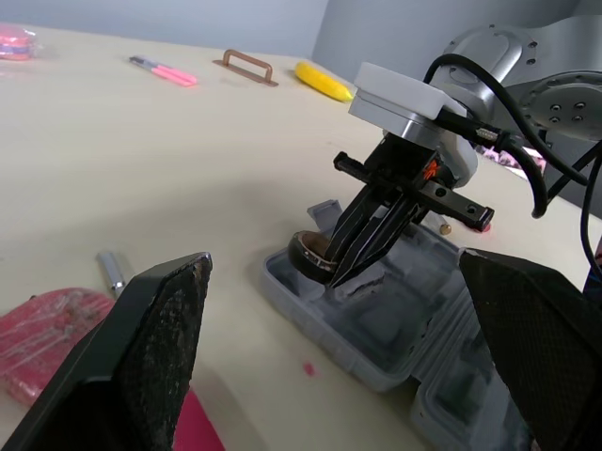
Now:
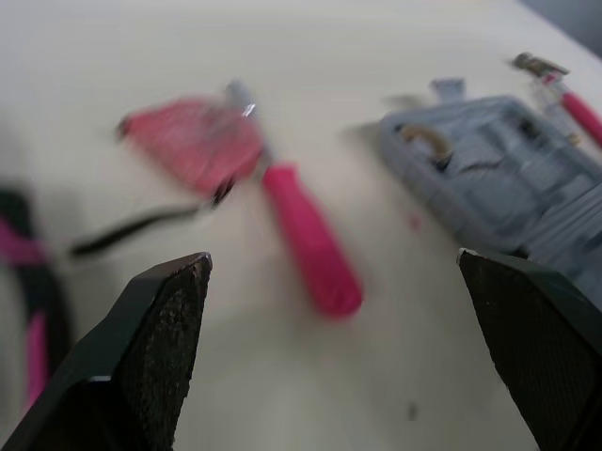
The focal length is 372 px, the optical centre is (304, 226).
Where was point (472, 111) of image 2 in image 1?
hidden
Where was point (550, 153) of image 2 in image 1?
[428, 249]
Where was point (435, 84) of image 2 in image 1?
[312, 211]
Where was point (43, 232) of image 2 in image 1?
out of view
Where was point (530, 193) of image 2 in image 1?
[416, 301]
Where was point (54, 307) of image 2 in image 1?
out of view
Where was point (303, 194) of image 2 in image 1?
hidden
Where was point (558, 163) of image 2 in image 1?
[436, 259]
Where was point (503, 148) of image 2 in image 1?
[385, 260]
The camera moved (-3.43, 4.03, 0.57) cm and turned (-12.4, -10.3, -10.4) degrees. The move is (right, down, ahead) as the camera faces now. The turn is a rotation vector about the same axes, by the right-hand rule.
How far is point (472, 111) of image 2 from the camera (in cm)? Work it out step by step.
In image 1: hidden, so can't triangulate
Depth by eye ~ 31.7 cm
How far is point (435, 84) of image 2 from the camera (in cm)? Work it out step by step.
In image 1: (312, 211)
Lens distortion: small
With the camera's turn undone = (312, 211) rotated by (12.4, 10.3, 10.4) degrees = (392, 135)
Parallax in y = 135 - 84 = 51 px
Pixels from centre = 135 - 226 = -91 px
Depth = (focal length * move down - pixels from centre * move ahead) / parallax = (372 * 4.03 - (-91) * 0.57) / 51 = (1499.16 - (-51.87)) / 51 = 1551.03 / 51 = 30.4 cm
